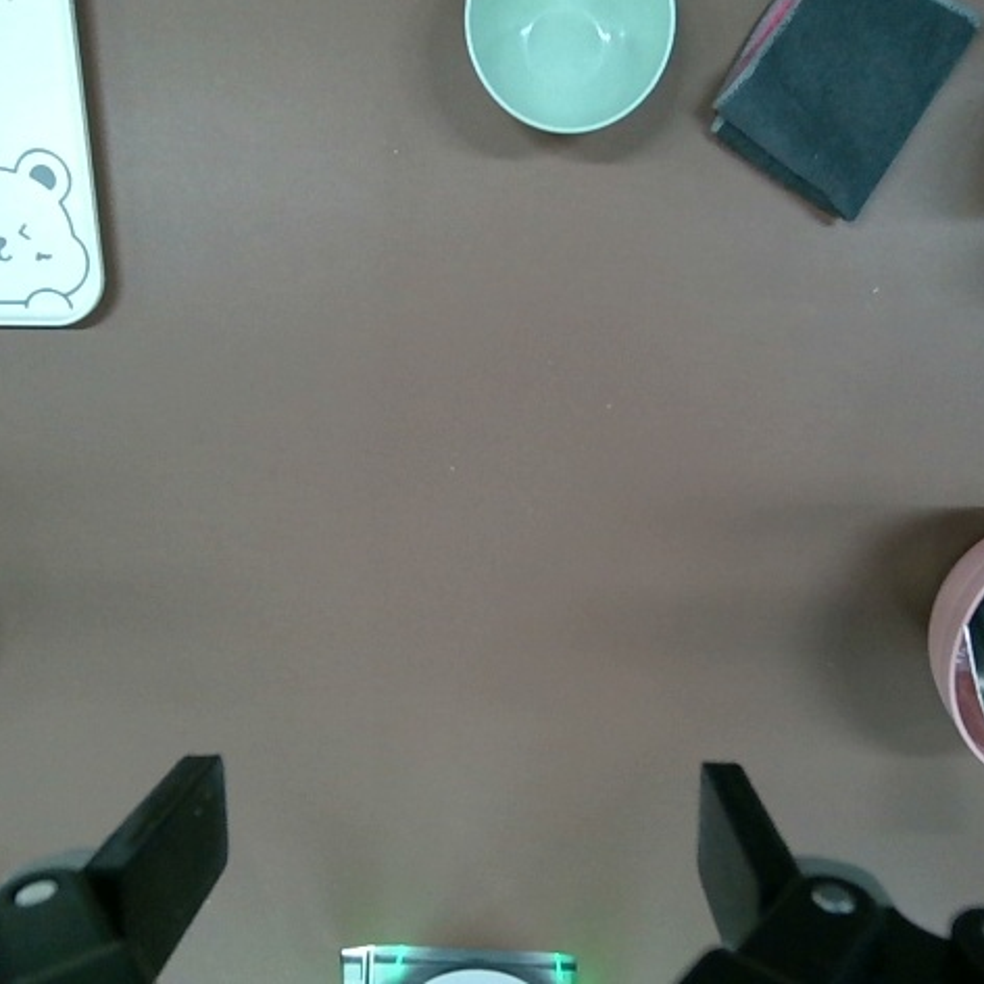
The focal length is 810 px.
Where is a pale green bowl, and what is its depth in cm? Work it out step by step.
Pixel: (570, 57)
Opposite edges: (472, 58), (668, 58)
Apparent size = 668 - 472 = 196 px
Actual size ≈ 11.5 cm
Depth = focal length · actual size / apparent size = 810 · 11.5 / 196 = 47.5 cm
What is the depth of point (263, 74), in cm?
50.8
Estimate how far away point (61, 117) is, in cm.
51.1
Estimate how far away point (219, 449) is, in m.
0.565
